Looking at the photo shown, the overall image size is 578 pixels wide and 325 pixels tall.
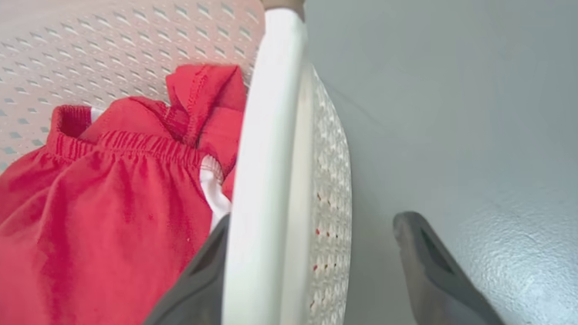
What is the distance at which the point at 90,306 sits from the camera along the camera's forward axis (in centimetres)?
16.9

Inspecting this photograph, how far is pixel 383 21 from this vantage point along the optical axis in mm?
239

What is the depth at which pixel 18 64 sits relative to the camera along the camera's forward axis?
0.230m

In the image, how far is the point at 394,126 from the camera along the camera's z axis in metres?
0.222

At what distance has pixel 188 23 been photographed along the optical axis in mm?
189

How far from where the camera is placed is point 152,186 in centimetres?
18.6

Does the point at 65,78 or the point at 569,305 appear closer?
the point at 569,305

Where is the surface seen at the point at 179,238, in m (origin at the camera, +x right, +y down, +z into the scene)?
(-0.052, 0.037, 0.181)

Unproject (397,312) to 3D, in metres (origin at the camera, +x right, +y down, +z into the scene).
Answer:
(0.058, 0.080, 0.195)

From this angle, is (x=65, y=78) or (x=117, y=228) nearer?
(x=117, y=228)

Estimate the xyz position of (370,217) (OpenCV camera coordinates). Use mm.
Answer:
(47, 31, 212)

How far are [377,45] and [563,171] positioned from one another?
12.5 centimetres

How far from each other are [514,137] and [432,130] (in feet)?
0.139

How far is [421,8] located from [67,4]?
0.629 feet

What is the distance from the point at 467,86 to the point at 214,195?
15.2 centimetres

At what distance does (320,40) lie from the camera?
0.248 m

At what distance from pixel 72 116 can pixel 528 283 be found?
0.283 meters

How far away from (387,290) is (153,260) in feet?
0.396

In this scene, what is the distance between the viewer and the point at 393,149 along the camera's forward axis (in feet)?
0.719

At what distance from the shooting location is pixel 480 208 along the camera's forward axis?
7.75 inches
